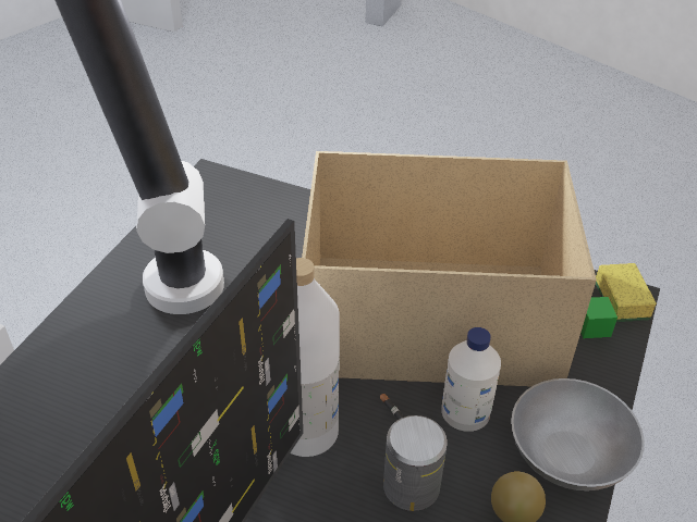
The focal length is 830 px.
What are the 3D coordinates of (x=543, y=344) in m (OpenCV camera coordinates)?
(0.271, 0.115, 1.152)

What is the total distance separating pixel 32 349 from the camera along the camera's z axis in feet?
4.121

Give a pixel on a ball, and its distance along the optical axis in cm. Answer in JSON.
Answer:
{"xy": [517, 498], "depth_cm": 101.0}

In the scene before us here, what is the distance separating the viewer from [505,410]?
3.881ft

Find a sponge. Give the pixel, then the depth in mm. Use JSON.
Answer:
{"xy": [625, 291], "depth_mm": 1308}

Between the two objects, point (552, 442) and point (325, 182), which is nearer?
point (552, 442)

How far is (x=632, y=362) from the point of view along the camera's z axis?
1.251m

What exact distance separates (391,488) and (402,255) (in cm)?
45.9

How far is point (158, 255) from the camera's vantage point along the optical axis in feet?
4.173

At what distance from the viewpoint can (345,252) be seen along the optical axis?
1.399 metres

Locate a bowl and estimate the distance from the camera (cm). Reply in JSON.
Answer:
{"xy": [576, 434], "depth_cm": 114.9}

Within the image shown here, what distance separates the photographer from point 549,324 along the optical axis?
1.125m

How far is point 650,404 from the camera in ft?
7.596

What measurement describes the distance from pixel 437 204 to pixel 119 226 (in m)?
1.784

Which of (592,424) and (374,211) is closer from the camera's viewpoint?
(592,424)

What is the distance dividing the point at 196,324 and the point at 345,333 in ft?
1.510

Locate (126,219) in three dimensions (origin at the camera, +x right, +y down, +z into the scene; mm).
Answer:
(-767, -145, 2875)

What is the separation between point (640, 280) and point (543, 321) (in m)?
0.295

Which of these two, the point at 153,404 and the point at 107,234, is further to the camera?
the point at 107,234

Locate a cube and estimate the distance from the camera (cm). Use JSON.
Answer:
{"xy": [599, 319], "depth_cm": 125.8}

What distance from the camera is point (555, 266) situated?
50.41 inches
